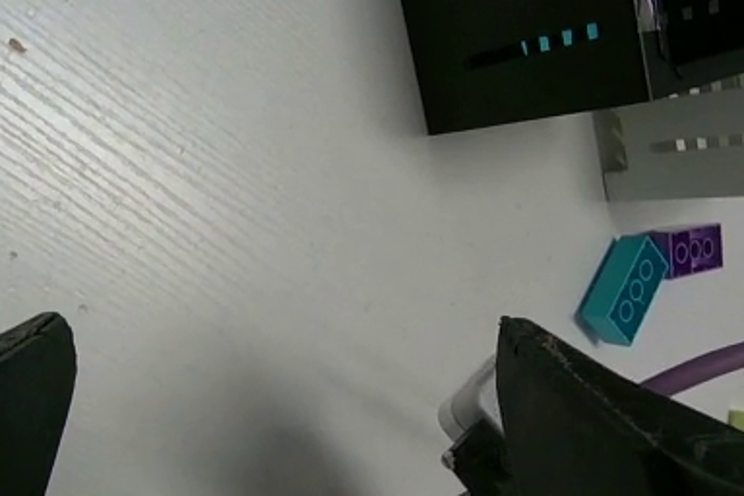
### From the wrist camera's view, which side of the purple lego @ 692,248 faces toward the gripper: right or left?
left

### If a perception system reported the purple lego @ 692,248's side relative to the gripper in the camera view without error, which side would it report, right or left?
right

